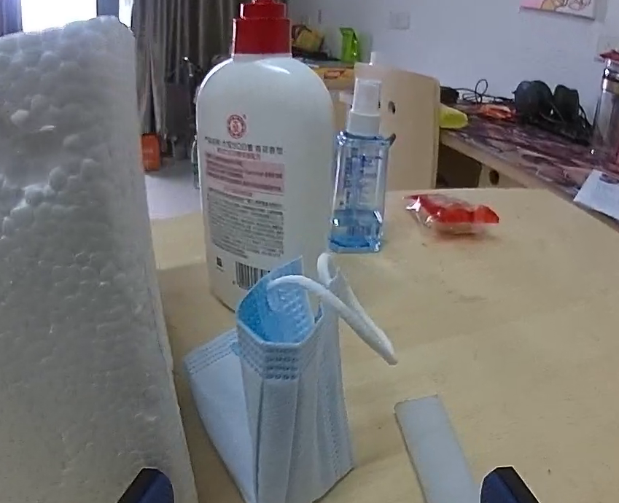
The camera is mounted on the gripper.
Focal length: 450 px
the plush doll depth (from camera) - No plush doll visible
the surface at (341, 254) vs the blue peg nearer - Not in the image
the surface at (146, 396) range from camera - 3.8 inches
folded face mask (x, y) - (283, 419)
